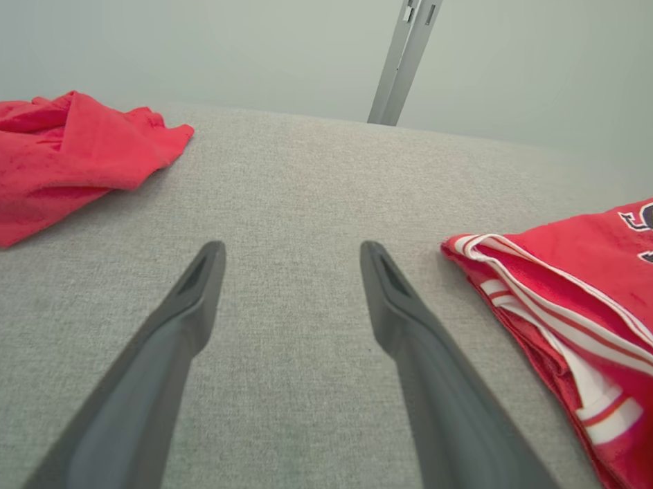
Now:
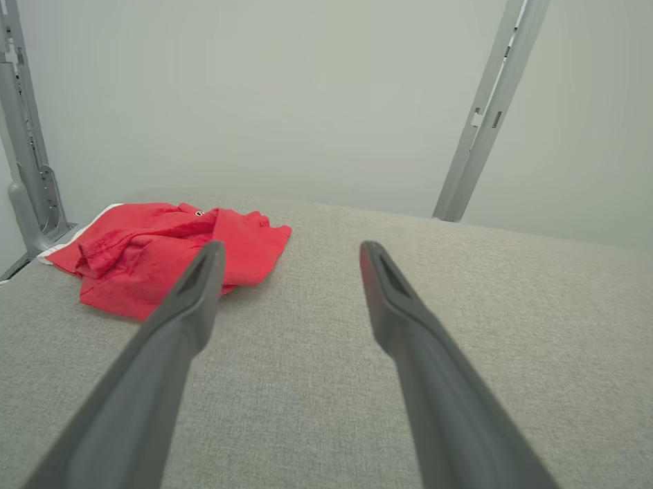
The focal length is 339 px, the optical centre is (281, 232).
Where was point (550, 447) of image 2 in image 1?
[482, 336]
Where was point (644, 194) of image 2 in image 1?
[566, 98]
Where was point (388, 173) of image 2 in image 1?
[318, 81]
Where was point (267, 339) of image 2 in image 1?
[152, 251]
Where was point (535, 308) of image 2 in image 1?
[465, 199]
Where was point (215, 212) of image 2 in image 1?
[69, 96]
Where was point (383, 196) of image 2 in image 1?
[314, 108]
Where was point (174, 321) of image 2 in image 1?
on the gripper
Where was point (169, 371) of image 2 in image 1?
on the gripper
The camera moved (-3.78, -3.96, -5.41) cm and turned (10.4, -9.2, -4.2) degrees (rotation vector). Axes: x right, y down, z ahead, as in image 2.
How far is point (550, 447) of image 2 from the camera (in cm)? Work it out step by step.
Match in image 1: (482, 336)
Lens distortion: too large to triangulate
Depth ≈ 21.9 cm
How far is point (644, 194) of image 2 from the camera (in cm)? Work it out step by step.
Match in image 1: (566, 98)
Lens distortion: too large to triangulate
Depth ≈ 74.3 cm
